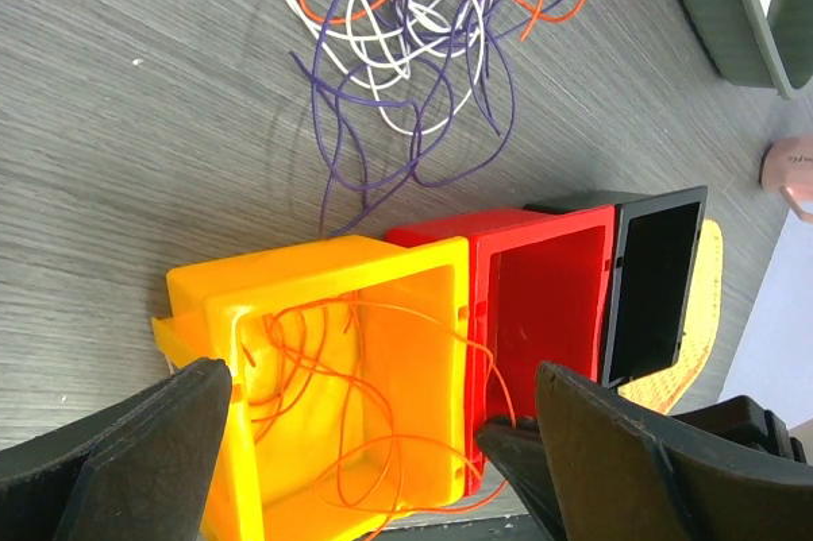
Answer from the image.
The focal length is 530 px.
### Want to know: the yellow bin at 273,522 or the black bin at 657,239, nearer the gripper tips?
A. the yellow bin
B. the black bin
A

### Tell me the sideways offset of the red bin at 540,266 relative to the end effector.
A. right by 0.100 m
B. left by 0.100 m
A

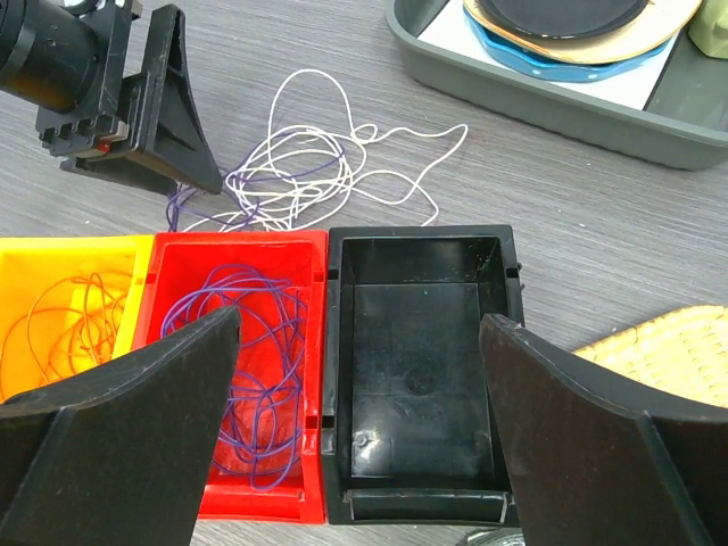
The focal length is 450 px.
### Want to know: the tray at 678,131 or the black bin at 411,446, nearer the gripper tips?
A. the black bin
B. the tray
A

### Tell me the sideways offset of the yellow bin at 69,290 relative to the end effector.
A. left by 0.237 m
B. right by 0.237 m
A

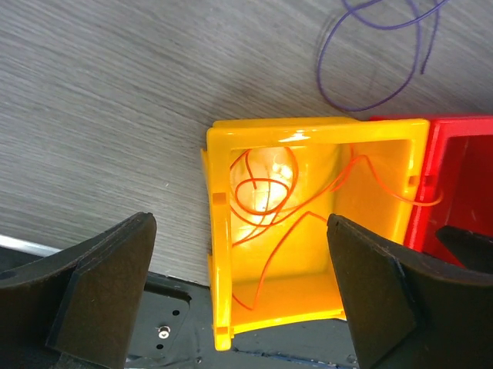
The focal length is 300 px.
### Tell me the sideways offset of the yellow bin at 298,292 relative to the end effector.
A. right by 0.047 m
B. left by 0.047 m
A

